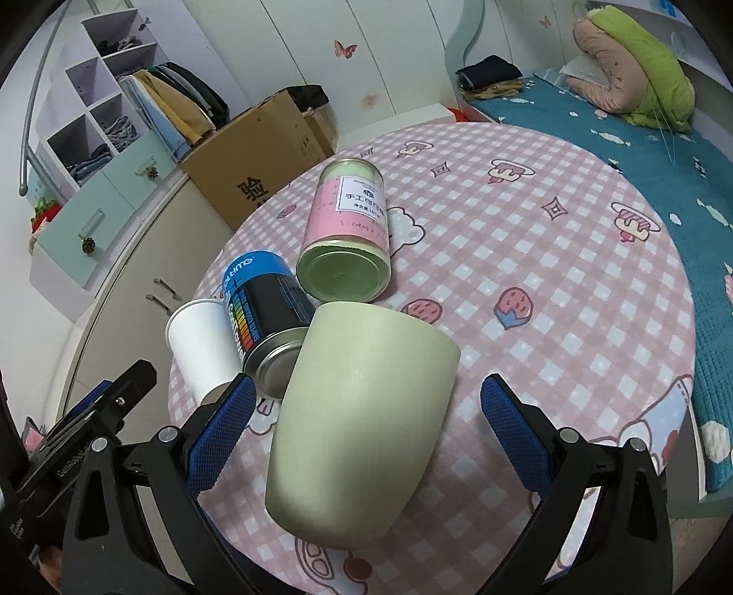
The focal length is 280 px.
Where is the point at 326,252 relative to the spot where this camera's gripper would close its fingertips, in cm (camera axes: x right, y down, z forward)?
(-2.7, -6.7, 5.5)

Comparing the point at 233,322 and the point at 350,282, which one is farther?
the point at 350,282

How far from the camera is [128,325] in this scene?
0.592 m

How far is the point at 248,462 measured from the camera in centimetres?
17.4

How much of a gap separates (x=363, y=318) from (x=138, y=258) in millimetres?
915

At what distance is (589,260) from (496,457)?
152 mm

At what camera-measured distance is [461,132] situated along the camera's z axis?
339 millimetres

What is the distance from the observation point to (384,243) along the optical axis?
19.5 centimetres

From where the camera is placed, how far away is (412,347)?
110 millimetres

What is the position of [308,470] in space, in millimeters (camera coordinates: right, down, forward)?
(-22, 64, 90)

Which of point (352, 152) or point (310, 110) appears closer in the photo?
point (352, 152)

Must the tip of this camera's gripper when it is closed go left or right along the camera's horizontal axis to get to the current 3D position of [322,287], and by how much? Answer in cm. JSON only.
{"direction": "left", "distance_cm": 3.3}

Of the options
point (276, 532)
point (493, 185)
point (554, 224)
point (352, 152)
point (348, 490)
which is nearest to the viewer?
point (348, 490)

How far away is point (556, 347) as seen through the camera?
0.141 meters

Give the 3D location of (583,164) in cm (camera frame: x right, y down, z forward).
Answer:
(23.7, -14.6, 21.4)

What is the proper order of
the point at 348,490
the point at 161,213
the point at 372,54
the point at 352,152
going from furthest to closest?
the point at 372,54
the point at 161,213
the point at 352,152
the point at 348,490

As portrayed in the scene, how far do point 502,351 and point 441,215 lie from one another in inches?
5.63

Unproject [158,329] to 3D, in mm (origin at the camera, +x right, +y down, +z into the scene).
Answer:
(-641, 96, 702)

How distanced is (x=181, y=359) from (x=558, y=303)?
0.279m

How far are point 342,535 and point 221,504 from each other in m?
0.147

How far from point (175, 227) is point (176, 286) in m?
0.226

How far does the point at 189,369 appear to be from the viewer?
0.178 m

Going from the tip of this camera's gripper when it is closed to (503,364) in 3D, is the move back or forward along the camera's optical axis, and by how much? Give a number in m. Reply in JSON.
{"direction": "forward", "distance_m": 0.022}

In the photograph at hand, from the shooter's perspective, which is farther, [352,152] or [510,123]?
[510,123]

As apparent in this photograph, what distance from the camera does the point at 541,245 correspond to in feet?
0.610

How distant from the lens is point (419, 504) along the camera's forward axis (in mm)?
122

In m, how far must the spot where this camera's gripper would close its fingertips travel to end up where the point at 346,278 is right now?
0.088
